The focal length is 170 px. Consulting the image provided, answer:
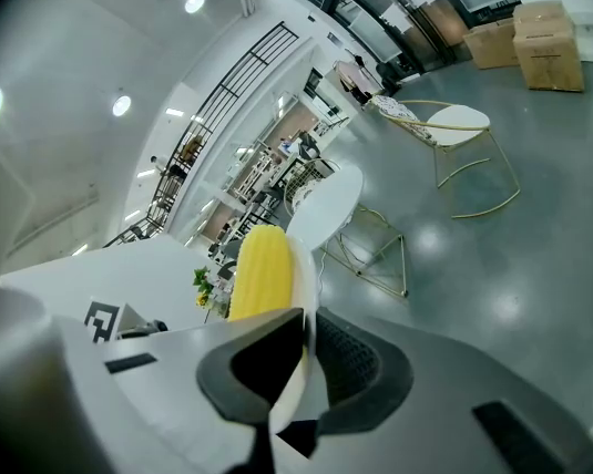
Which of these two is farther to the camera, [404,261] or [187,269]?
[187,269]

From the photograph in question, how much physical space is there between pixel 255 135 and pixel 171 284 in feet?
17.545

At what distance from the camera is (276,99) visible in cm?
462.3

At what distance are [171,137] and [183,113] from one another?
81.5 cm

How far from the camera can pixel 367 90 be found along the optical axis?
2.915 m

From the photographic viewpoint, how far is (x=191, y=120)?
3.837 m

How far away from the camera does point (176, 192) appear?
4.906 metres

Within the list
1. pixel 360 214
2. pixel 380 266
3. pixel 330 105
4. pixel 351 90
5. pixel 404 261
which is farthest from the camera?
pixel 330 105

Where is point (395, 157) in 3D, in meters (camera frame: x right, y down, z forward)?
(1.093, -0.889, 1.575)

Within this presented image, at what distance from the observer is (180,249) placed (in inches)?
139.60

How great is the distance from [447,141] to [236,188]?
5604 mm

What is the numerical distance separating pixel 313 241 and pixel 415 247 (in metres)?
0.731

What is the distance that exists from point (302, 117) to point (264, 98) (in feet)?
6.978

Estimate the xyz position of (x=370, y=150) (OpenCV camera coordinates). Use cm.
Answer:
(110.1, -131.3, 219.1)

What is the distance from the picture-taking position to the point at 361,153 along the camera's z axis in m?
2.384

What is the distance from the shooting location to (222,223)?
18.982 ft

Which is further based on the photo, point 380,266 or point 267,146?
point 267,146

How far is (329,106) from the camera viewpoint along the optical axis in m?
5.048

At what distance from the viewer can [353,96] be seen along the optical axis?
3.506 m

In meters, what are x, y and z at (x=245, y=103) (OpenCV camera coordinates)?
(-1.437, -3.528, 3.691)

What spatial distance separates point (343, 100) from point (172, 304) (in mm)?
6207

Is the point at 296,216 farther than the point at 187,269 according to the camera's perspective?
No

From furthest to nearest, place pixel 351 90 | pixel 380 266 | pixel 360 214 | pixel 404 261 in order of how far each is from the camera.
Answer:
pixel 351 90 > pixel 360 214 > pixel 380 266 > pixel 404 261
